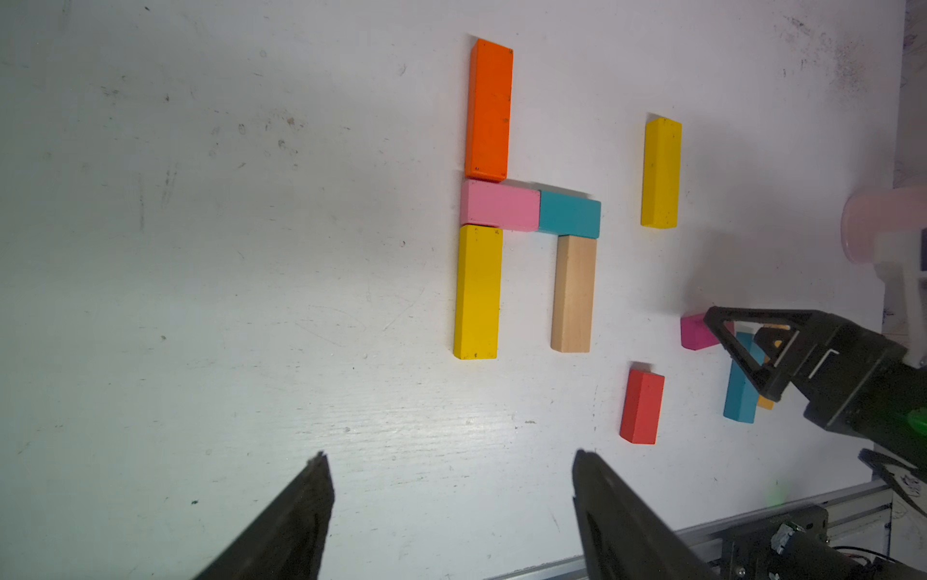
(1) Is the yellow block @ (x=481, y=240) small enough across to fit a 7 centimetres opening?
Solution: yes
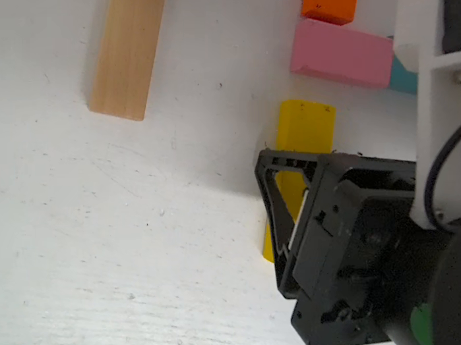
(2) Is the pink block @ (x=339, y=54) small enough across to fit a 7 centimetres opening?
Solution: yes
